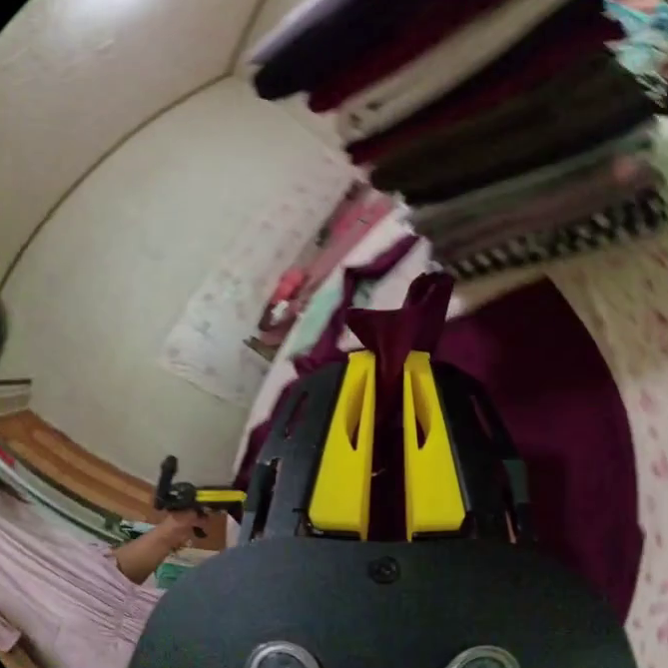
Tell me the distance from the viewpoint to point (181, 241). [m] Approximately 1.91 m.
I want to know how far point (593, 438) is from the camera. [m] Approximately 0.13 m.
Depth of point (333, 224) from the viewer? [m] Approximately 2.41 m.
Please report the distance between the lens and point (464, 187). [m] Approximately 0.26 m.
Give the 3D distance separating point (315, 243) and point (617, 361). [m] Approximately 2.43 m.
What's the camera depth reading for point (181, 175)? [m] Approximately 1.92 m.
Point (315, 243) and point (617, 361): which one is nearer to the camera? Point (617, 361).
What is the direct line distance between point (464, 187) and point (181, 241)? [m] Approximately 2.16 m.
